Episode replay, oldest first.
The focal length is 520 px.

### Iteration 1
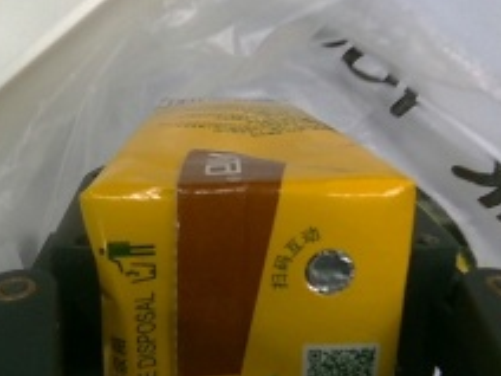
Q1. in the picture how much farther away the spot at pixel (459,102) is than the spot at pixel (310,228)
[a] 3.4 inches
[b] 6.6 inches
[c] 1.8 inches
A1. b

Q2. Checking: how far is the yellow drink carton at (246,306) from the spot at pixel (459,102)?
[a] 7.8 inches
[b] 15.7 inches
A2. a

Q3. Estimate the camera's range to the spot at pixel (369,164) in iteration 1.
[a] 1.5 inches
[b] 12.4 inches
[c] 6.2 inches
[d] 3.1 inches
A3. d

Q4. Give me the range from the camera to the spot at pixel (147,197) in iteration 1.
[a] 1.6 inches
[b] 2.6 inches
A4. b


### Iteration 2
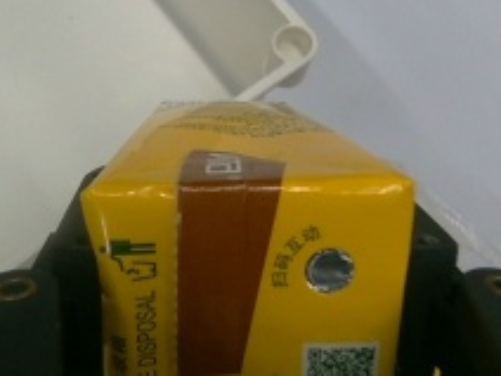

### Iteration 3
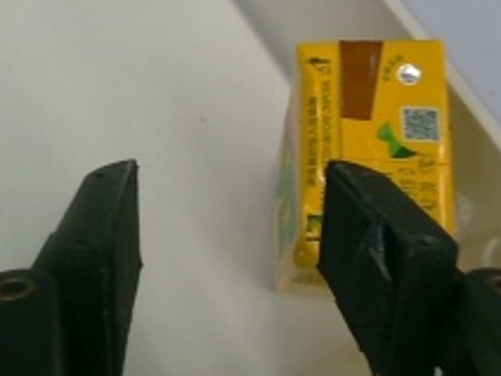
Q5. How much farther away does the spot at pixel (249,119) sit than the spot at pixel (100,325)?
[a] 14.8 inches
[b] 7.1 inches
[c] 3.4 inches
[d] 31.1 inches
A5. b

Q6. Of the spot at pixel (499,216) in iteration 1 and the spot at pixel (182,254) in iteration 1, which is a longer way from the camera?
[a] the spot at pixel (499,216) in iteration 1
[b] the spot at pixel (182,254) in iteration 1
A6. a

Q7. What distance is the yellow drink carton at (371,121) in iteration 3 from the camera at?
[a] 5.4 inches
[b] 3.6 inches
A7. a

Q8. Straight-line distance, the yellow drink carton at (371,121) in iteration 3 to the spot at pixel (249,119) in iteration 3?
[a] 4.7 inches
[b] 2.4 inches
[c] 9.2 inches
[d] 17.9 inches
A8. a

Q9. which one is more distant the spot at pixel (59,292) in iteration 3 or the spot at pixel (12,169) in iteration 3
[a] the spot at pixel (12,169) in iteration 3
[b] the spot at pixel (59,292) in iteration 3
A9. a

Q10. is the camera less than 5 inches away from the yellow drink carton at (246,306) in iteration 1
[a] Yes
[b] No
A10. a

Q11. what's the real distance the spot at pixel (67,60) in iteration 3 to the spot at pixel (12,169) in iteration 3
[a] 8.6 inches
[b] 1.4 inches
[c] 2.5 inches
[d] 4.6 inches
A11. c

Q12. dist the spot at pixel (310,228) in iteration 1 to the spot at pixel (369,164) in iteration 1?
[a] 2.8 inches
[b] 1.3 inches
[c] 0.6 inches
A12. c

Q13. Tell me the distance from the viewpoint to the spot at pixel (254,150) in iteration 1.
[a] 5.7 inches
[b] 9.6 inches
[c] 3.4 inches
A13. c

